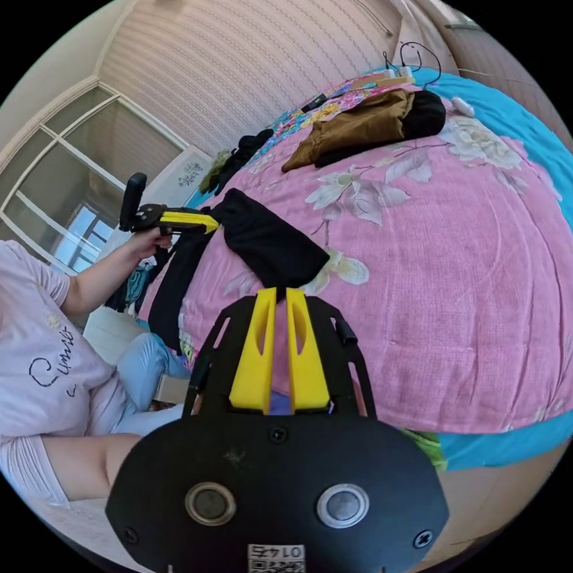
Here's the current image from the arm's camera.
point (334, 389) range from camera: 6.1 cm.
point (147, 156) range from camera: 136.7 cm.
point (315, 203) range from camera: 25.5 cm.
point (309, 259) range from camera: 19.7 cm.
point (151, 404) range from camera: 44.0 cm.
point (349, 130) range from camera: 24.7 cm.
